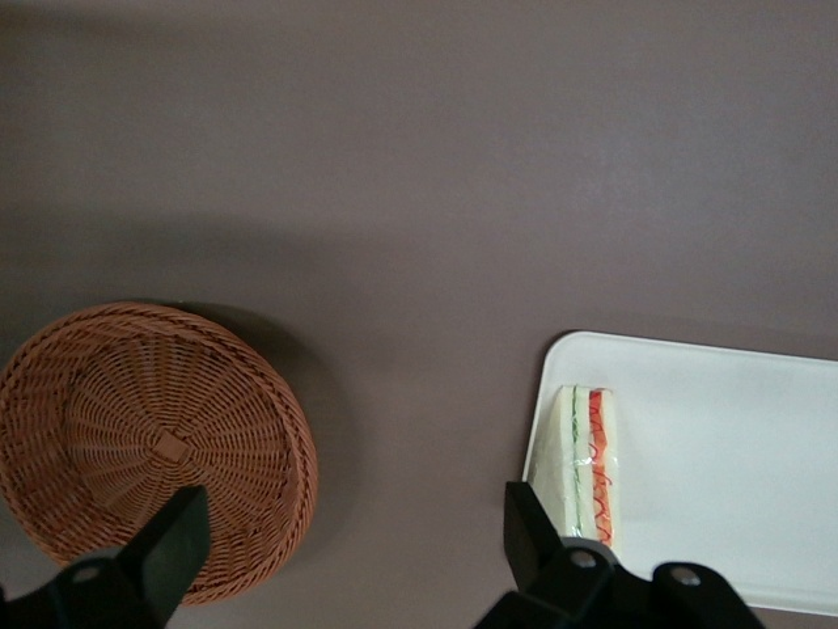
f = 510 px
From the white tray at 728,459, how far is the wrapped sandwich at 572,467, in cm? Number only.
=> 17
